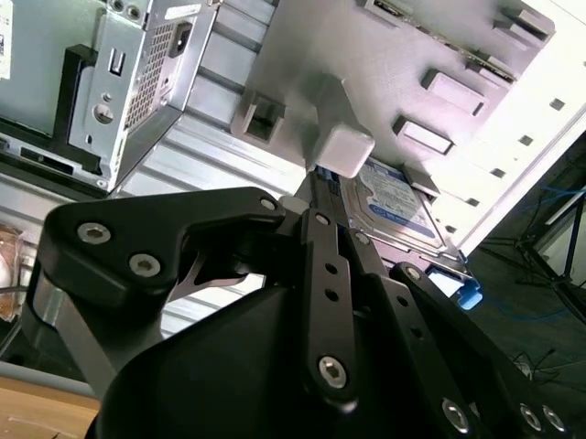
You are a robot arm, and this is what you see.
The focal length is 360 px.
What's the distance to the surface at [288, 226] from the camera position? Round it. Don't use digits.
Twelve centimetres.

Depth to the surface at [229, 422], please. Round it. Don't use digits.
Six centimetres.

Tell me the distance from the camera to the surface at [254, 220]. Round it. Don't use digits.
Eleven centimetres.

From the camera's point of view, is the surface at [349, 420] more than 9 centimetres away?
No.

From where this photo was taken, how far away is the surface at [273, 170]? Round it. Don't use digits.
Thirty-eight centimetres.

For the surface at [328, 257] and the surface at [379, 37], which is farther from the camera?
The surface at [379, 37].

